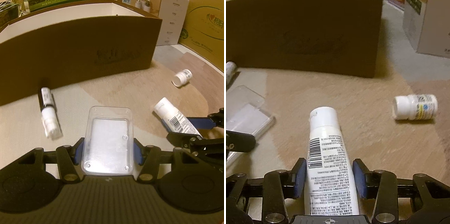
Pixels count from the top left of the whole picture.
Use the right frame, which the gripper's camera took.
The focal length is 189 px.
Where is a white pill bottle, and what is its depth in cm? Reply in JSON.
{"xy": [414, 106], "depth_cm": 18.0}
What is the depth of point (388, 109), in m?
0.210
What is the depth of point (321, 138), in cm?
14.1
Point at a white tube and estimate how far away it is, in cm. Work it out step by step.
Position in the image: (327, 158)
Edges: (306, 163), (349, 160)
Size in the image = √((349 - 306)² + (163 - 160)²) = 43 px
Real size ≈ 3.0 cm
Depth = focal length · real size / size in the image = 189 · 3.0 / 43 = 13.2 cm
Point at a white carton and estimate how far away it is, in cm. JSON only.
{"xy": [449, 9], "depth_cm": 21.9}
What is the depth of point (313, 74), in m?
0.259
